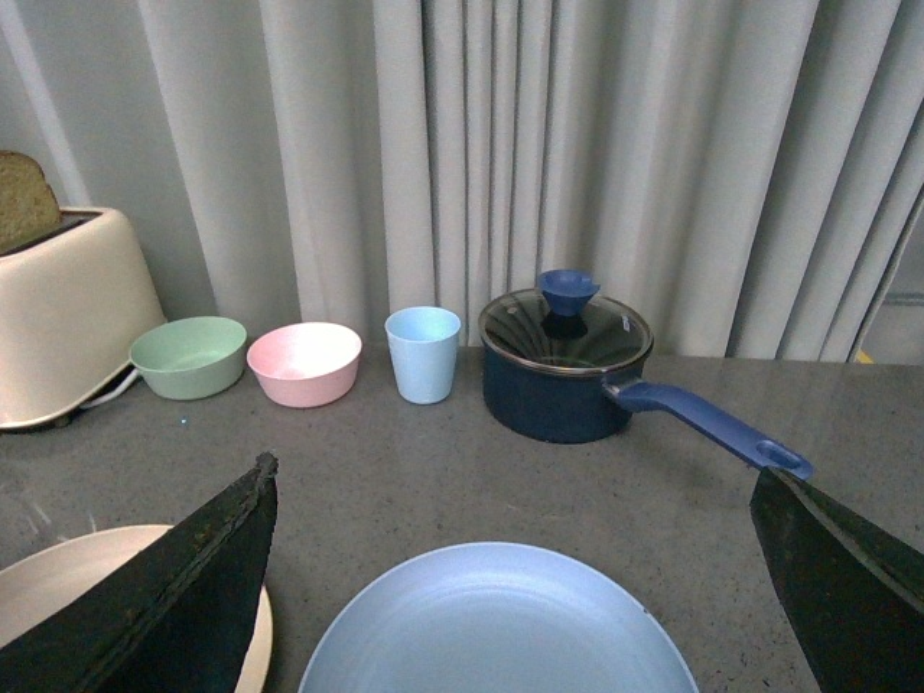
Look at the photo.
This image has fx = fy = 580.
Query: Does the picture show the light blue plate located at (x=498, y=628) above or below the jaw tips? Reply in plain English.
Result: In the picture, the light blue plate located at (x=498, y=628) is below the jaw tips.
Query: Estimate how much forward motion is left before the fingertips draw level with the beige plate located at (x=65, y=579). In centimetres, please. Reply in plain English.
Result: The along-axis distance from the fingertips to the beige plate located at (x=65, y=579) works out to 17.7 cm.
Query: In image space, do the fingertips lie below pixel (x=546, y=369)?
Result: Yes.
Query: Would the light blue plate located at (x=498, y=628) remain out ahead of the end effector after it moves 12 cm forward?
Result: yes
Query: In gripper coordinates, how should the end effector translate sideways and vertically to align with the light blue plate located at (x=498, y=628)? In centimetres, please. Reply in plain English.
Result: To center the light blue plate located at (x=498, y=628) on the tool axis, the gripper moves 1.5 cm right and 26.7 cm down.
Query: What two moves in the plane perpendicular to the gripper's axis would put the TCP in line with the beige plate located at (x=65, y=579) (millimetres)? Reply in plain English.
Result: Aligning the claw with the beige plate located at (x=65, y=579) in the tool frame takes 274 mm left and 252 mm down.
